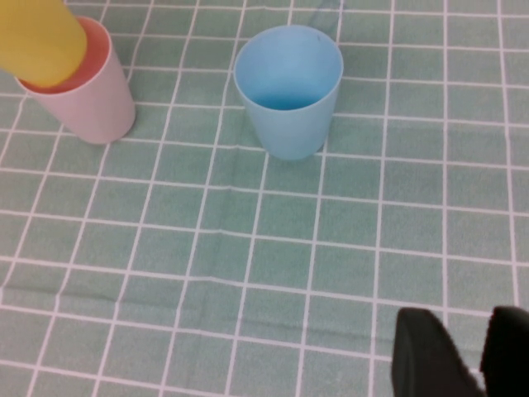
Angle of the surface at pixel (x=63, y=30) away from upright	2 degrees
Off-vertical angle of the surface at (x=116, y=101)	7 degrees
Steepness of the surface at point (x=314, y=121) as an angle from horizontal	85 degrees
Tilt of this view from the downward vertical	25 degrees
